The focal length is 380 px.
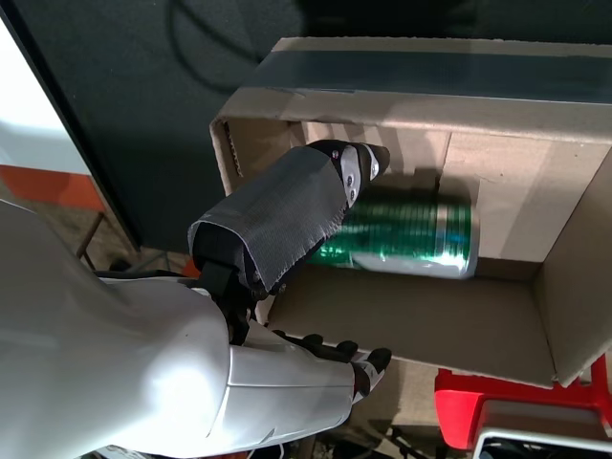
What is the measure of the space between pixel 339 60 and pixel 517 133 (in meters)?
0.100

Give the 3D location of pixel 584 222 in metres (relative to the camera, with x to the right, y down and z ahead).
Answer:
(0.180, -0.006, 0.244)

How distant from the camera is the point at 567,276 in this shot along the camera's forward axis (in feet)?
0.855

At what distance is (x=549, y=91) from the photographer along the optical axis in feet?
0.511

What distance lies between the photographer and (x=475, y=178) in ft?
0.842

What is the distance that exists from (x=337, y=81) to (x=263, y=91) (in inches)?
1.37

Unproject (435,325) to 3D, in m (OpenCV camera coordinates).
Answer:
(0.097, 0.072, 0.289)

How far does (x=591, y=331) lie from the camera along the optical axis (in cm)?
22.6

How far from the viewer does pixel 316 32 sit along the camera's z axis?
0.227m

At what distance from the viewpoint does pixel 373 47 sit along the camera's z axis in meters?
0.206

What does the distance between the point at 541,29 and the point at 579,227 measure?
0.132 m

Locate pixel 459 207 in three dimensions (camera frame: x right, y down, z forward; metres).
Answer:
(0.102, -0.017, 0.256)

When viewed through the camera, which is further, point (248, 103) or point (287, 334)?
point (287, 334)

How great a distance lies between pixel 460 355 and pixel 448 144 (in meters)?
0.150

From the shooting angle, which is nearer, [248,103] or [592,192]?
[248,103]

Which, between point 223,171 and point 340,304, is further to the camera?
point 340,304

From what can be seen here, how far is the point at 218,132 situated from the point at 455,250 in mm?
166

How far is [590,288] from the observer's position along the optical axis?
23.2 centimetres

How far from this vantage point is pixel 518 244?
287 mm

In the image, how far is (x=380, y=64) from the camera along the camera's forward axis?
0.189 metres
